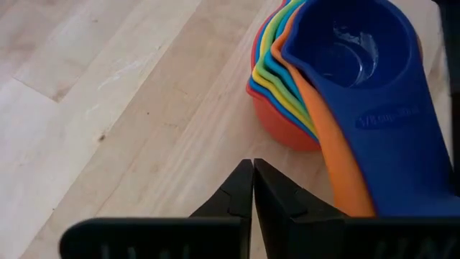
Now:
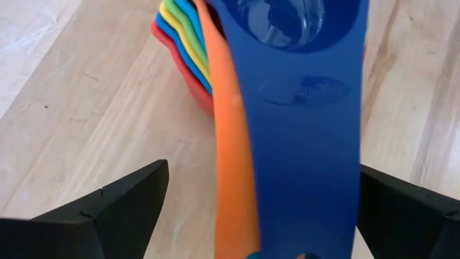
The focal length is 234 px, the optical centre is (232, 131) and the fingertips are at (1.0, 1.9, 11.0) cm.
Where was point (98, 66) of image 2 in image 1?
[187, 82]
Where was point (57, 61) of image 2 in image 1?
[157, 78]
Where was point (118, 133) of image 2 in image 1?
[201, 136]
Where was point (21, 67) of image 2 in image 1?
[132, 83]
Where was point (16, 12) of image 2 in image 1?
[132, 45]
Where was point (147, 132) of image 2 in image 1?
[224, 136]
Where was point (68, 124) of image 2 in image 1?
[163, 127]
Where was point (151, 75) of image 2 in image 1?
[228, 91]
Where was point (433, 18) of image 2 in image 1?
out of view
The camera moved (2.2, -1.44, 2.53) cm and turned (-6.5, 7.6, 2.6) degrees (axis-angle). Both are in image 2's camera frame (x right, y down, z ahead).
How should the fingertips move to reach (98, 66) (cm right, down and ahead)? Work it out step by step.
In image 1: (187, 82)
Lens distortion: small
Without the rotation = (187, 82) rotated by (6.5, -7.6, -2.6) degrees = (149, 54)
Disparity in x = 149 - 98 = 51 px
Pixels from centre = 149 - 232 = -83 px
Depth = (focal length × move right - pixels from centre × move ahead) / disparity = (234 × 2.2 - (-83) × 2.53) / 51 = (514.8 - (-209.99)) / 51 = 724.79 / 51 = 14.2 cm
Right of the camera = (x - centre x) × depth / focal length = (98 - 232) × 14.2 / 234 = -8.1 cm
Down from the camera = (y - centre y) × depth / focal length = (66 - 131) × 14.2 / 234 = -3.9 cm
Offset = (right, down, depth) - fingertips = (-8.1, -3.9, 14.2) - (1.0, 1.9, 11.0) = (-9.1, -5.8, 3.2) cm
Is that point where the fingertips would close? no
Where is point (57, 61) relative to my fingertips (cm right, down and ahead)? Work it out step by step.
In image 1: (157, 78)
Lens distortion: small
Without the rotation = (157, 78) rotated by (6.5, -7.6, -2.6) degrees = (115, 50)
Disparity in x = 115 - 57 = 58 px
Pixels from centre = 115 - 232 = -117 px
Depth = (focal length × move right - pixels from centre × move ahead) / disparity = (234 × 2.2 - (-117) × 2.53) / 58 = (514.8 - (-296.01)) / 58 = 810.81 / 58 = 14.0 cm
Right of the camera ≈ -10.6 cm
Down from the camera ≈ -4.3 cm
Offset = (right, down, depth) - fingertips = (-10.6, -4.3, 14.0) - (1.0, 1.9, 11.0) = (-11.6, -6.2, 3.0) cm
Is that point where the fingertips would close? no
